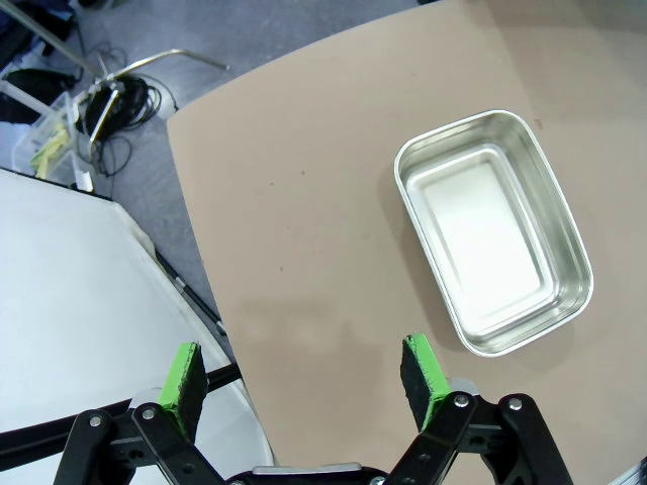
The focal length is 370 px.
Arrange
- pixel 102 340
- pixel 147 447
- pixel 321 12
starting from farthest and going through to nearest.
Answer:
pixel 321 12 > pixel 102 340 > pixel 147 447

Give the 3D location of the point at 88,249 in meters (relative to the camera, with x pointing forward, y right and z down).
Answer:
(1.267, -0.902, -0.006)

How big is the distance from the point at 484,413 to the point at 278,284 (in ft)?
0.896

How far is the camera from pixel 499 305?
30.5 centimetres

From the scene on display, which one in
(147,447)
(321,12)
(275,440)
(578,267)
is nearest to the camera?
(147,447)

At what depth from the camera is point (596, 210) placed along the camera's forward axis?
29.2 centimetres

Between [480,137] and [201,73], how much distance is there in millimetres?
1897

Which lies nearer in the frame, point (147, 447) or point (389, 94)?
point (147, 447)

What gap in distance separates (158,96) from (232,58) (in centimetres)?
51.0

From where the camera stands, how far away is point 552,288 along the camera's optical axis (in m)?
0.294

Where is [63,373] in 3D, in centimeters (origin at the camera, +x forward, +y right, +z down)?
(75.0, -64.9, 31.6)

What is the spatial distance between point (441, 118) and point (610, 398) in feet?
1.116

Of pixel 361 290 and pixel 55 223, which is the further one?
pixel 55 223

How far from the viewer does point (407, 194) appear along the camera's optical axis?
0.303m

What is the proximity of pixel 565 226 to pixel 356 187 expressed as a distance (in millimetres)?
198

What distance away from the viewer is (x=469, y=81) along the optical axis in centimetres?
33.8

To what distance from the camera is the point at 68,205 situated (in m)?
1.334

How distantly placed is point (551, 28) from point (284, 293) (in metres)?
0.447

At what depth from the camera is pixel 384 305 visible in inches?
12.91

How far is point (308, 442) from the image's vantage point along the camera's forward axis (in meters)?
0.325

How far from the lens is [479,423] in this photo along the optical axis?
90 mm

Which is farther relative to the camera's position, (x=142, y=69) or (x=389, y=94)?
(x=142, y=69)

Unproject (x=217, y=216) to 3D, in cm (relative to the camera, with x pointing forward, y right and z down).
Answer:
(37.6, -10.3, -3.6)
